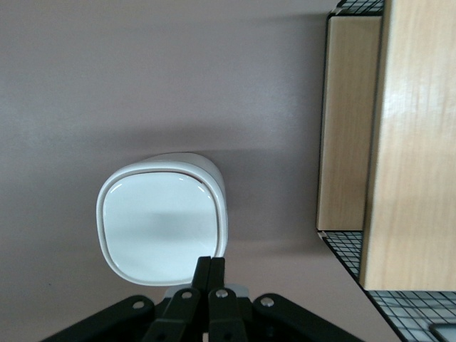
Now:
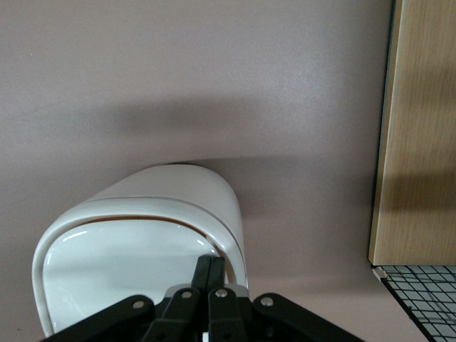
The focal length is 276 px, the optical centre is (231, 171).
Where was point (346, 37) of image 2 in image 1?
[297, 72]
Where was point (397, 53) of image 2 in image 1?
[328, 84]
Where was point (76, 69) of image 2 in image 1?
[114, 86]
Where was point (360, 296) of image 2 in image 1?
[312, 256]
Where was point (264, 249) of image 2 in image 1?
[241, 219]
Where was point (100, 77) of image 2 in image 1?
[130, 92]
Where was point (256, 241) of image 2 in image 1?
[235, 212]
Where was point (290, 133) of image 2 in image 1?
[260, 135]
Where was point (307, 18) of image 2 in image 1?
[271, 59]
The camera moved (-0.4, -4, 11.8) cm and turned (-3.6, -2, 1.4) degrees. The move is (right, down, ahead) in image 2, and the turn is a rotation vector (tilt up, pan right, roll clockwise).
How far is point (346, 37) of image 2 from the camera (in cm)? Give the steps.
Same point in image 1: (297, 72)
Lens distortion: small
Without the rotation = (297, 72) rotated by (3.6, 2, -1.4) degrees = (306, 49)
Disparity in x = 306 - 346 = -40 px
Pixels from centre = 306 - 231 = 75 px
Depth = (focal length * move right - pixels from centre * move ahead) / disparity = (276 * (-0.4) - 75 * 11.8) / (-40) = (-110.4 - 885) / (-40) = -995.4 / (-40) = 24.9 cm
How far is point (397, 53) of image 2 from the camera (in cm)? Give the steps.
Same point in image 1: (328, 84)
Lens distortion: small
Without the rotation = (328, 84) rotated by (3.6, 2, -1.4) degrees = (339, 61)
Disparity in x = 339 - 397 = -58 px
Pixels from centre = 339 - 231 = 108 px
Depth = (focal length * move right - pixels from centre * move ahead) / disparity = (276 * (-0.4) - 108 * 11.8) / (-58) = (-110.4 - 1274.4) / (-58) = -1384.8 / (-58) = 23.9 cm
